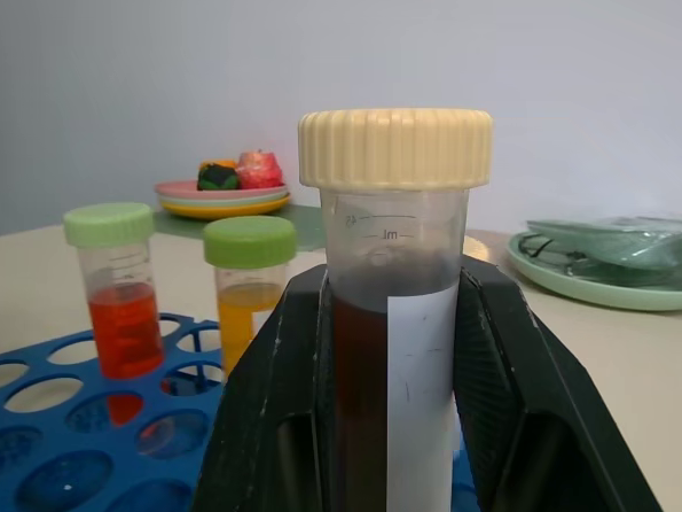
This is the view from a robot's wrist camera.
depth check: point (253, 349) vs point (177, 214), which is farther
point (177, 214)
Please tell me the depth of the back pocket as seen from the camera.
I don't see the back pocket anywhere in the frame.
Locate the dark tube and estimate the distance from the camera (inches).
(392, 316), 2.9 inches
